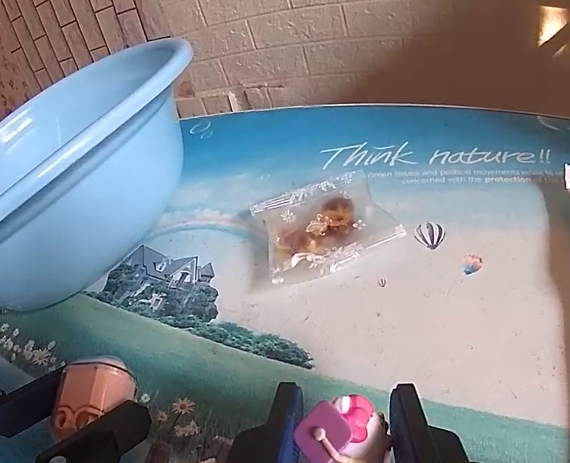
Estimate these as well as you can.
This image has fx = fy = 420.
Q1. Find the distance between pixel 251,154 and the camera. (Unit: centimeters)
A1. 31.4

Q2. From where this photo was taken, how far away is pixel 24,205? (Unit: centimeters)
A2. 17.5

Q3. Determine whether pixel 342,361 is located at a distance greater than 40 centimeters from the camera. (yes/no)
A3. No.

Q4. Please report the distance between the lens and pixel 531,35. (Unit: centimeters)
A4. 57.6

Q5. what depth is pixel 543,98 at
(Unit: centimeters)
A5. 64.5

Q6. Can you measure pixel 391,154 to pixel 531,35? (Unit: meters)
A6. 0.548

